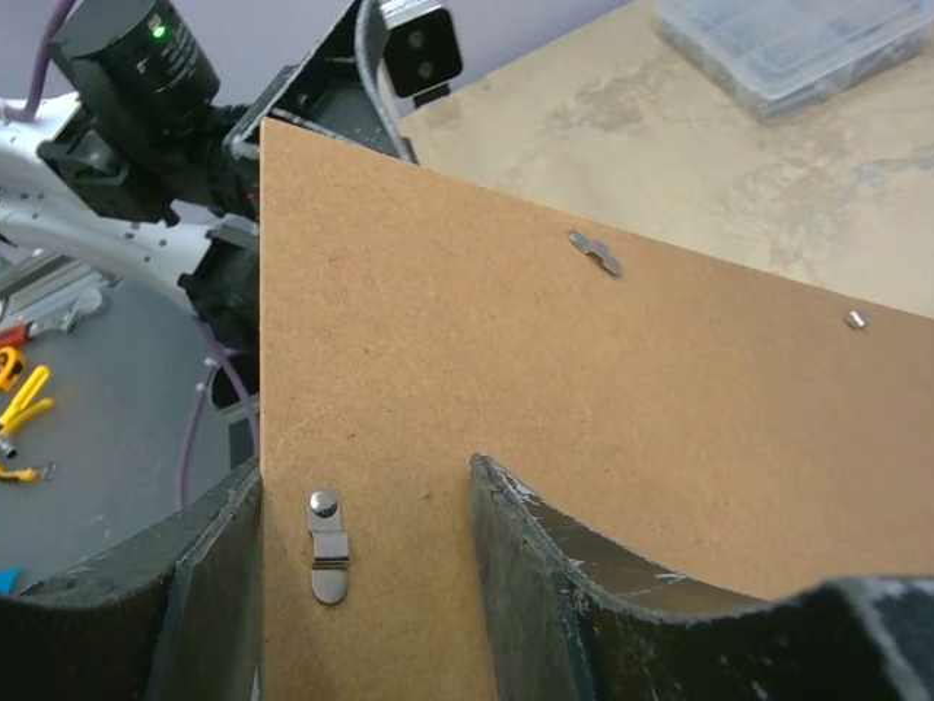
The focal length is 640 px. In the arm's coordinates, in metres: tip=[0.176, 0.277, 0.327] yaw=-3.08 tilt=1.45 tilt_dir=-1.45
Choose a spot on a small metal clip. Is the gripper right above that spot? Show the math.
Small metal clip: at (330, 570)
Where the gripper would land: (374, 471)
Gap right in the picture ≈ -0.003 m
Gap up in the picture ≈ -0.027 m
Picture right, in the arm's axes = (cos(yaw), sin(yaw)) = (cos(-3.08), sin(-3.08)) = (-0.998, -0.062)
Picture up, in the arm's axes = (-sin(yaw), cos(yaw)) = (0.062, -0.998)
Move = gap right × picture right + gap up × picture up = -0.003 × (-0.998, -0.062) + (-0.027) × (0.062, -0.998) = (0.001, 0.027) m
Goal = tip + move = (0.176, 0.277) + (0.001, 0.027) = (0.177, 0.304) m
Length of the move = √(0.001² + 0.027²) = 0.027 m
Lined up (within 0.02 m)? 0.027 ≥ 0.02, so no
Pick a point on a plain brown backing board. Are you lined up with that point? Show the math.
Plain brown backing board: at (759, 438)
Where the gripper would land: (374, 471)
Gap right in the picture ≈ 0.094 m
Gap up in the picture ≈ 0.036 m
Picture right, in the arm's axes = (cos(yaw), sin(yaw)) = (cos(-3.08), sin(-3.08)) = (-0.998, -0.062)
Picture up, in the arm's axes = (-sin(yaw), cos(yaw)) = (0.062, -0.998)
Move = gap right × picture right + gap up × picture up = 0.094 × (-0.998, -0.062) + 0.036 × (0.062, -0.998) = (-0.092, -0.042) m
Goal = tip + move = (0.176, 0.277) + (-0.092, -0.042) = (0.084, 0.235) m
Length of the move = √((-0.092)² + (-0.042)²) = 0.101 m
Lined up (within 0.02 m)? 0.101 ≥ 0.02, so no
